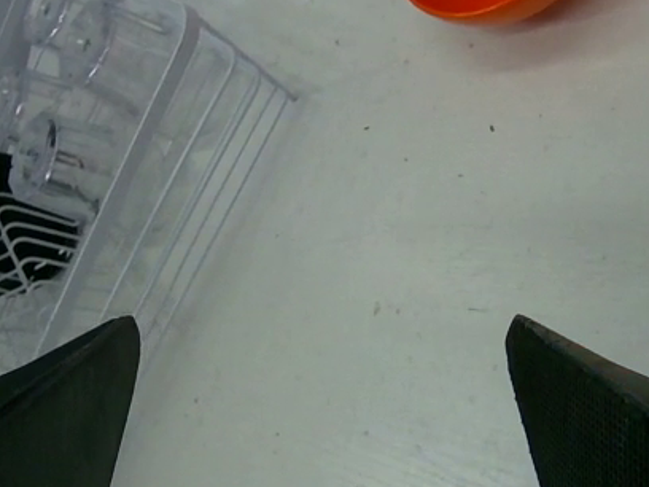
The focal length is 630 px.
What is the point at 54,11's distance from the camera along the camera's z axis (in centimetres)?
49.1

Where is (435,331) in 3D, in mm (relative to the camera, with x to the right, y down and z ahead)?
(57, 46, 325)

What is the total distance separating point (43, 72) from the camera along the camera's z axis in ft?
1.709

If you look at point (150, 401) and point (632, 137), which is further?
point (150, 401)

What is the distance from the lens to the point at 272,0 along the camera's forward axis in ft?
1.568

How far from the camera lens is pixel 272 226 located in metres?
0.427

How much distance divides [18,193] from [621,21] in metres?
0.401

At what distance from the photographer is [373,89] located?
0.388 m

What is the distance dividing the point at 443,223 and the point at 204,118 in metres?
0.222

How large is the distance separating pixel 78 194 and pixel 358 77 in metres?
0.227

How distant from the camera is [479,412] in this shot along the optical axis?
0.300 meters

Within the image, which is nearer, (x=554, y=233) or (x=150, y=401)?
(x=554, y=233)

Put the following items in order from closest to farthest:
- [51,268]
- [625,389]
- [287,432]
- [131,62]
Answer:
[625,389] → [287,432] → [131,62] → [51,268]

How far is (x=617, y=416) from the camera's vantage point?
0.092m

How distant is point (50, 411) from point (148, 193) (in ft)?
1.514

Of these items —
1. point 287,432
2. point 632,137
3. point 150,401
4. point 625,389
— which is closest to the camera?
point 625,389

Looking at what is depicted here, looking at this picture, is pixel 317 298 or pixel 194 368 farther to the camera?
pixel 194 368

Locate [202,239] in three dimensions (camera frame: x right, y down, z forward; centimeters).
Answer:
(-9.3, -0.3, 47.8)

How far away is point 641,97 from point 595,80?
24 millimetres

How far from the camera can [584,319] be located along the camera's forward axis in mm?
275

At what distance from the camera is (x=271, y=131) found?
446mm

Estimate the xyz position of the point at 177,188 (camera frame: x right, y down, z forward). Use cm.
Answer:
(-12.1, -4.5, 51.5)

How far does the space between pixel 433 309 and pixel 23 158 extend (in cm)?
32.4
